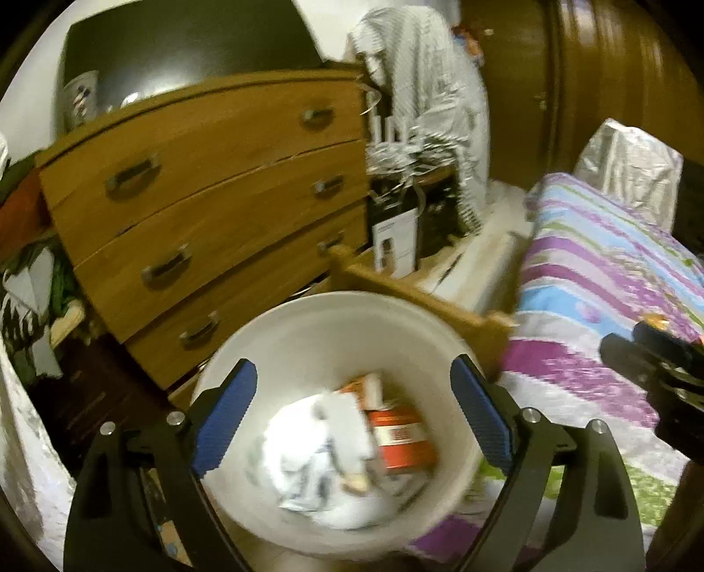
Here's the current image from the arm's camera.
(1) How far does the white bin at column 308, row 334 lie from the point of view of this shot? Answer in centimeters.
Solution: Roughly 30.0 cm from the viewpoint.
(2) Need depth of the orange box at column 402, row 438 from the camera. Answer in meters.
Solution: That's 0.276 m.
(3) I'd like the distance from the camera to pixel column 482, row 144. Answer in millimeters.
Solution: Depth: 1372 mm.
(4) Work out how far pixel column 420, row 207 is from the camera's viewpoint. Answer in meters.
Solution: Approximately 0.975 m.
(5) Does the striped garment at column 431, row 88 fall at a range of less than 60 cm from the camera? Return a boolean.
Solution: false
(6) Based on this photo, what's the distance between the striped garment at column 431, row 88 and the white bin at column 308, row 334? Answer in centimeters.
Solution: My estimate is 127.3 cm.
